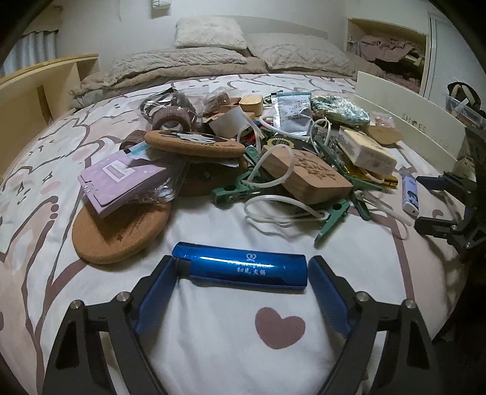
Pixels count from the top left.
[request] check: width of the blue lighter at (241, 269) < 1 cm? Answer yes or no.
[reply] No.
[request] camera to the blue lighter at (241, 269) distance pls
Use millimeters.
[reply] 99 mm.
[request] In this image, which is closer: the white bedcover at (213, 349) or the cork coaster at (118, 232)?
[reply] The white bedcover.
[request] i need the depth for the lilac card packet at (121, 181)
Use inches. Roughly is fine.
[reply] 5 in.
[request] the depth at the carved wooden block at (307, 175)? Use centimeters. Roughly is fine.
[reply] 13 cm.
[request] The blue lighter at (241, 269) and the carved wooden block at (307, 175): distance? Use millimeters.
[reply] 79 mm.
